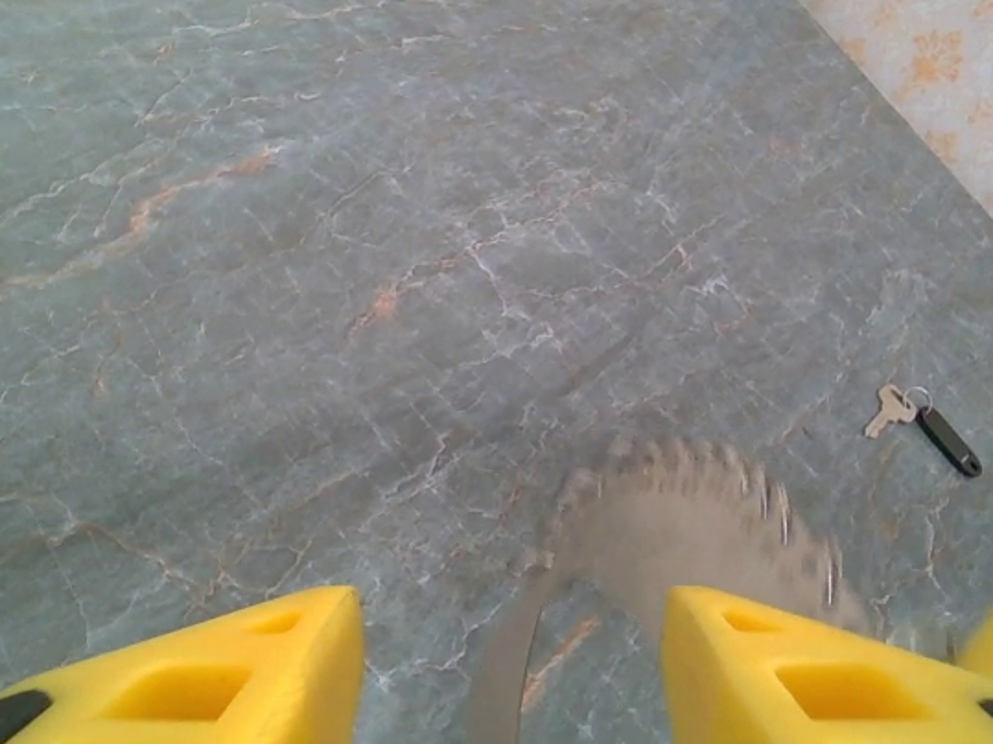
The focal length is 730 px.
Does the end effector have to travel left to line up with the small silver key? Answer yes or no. no
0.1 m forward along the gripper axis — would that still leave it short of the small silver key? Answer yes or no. yes
